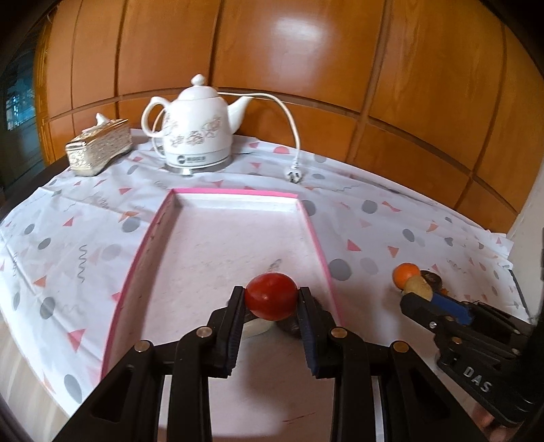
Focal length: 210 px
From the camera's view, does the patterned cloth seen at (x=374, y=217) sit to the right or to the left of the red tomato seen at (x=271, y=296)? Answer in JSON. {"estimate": "right"}
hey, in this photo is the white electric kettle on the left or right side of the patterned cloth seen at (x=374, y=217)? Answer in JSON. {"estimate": "left"}
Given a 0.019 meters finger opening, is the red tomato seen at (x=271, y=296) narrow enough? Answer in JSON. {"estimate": false}
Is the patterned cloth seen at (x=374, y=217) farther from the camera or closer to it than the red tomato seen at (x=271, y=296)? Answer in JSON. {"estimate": "farther"}
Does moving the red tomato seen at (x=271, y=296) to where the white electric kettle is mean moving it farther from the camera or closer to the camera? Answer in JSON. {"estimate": "farther"}
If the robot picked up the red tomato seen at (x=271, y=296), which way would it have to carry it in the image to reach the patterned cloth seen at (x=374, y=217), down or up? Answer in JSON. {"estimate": "up"}
